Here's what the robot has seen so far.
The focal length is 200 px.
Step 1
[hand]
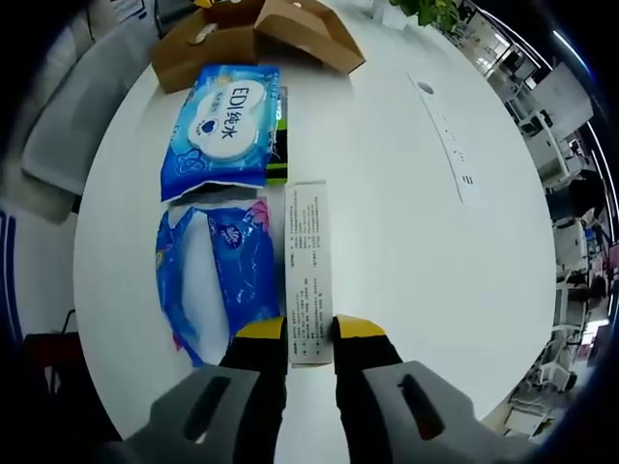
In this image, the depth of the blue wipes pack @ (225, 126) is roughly 16 centimeters.
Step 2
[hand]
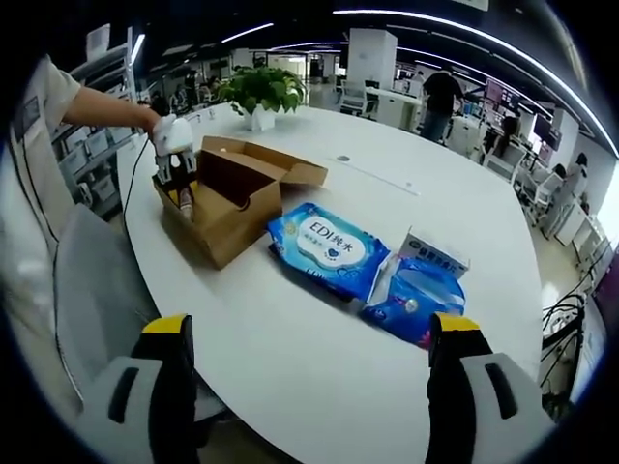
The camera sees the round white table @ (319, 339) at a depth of 23 centimeters.
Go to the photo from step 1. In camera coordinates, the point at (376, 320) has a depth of 18 centimeters.
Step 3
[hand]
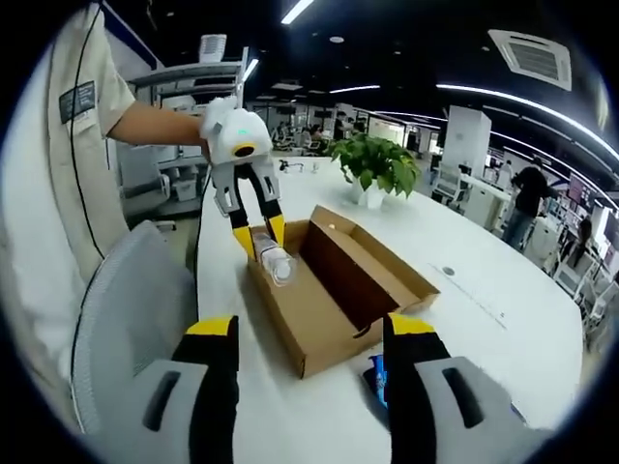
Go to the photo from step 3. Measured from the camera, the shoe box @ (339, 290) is 38 centimeters away.
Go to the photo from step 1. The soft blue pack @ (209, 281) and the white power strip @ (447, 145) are 35 centimeters apart.
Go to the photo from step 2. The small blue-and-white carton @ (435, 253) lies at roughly 27 centimeters from the camera.
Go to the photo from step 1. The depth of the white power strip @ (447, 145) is 25 centimeters.
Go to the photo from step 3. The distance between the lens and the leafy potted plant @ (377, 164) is 69 centimeters.
